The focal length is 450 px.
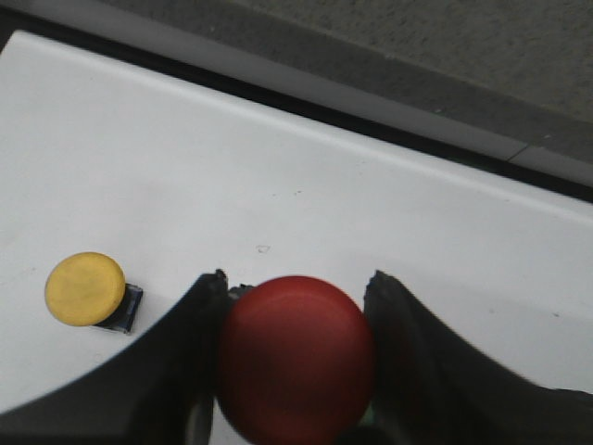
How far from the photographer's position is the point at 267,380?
100 millimetres

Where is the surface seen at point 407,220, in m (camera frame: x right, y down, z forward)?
(0.087, 0.014, 0.358)

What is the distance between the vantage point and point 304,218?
0.34m

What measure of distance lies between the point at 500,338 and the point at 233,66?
284mm

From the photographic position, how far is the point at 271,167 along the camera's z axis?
0.35 m

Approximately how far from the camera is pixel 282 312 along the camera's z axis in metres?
0.10

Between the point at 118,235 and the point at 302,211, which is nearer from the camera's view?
the point at 118,235

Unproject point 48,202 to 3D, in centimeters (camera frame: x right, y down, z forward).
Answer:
(-17.0, 0.0, 31.3)

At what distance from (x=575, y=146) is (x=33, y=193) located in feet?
1.25

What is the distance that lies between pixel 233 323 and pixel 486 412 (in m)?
0.06

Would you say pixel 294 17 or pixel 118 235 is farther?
pixel 118 235

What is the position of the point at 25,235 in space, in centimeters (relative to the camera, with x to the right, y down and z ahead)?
(-18.0, 2.2, 30.3)

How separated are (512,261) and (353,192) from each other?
137mm

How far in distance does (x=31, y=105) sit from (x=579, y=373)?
17.68 inches

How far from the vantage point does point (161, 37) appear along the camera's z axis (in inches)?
13.04

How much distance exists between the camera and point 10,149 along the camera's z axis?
32.1cm

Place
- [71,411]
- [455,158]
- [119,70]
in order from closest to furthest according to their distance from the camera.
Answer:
[71,411] < [119,70] < [455,158]

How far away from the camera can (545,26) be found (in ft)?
1.07

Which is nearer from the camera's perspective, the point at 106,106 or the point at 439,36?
the point at 439,36

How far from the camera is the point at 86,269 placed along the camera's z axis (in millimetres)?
233

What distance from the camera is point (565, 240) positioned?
14.86 inches

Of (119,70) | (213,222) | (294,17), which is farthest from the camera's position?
(119,70)

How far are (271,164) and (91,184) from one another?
0.13 meters
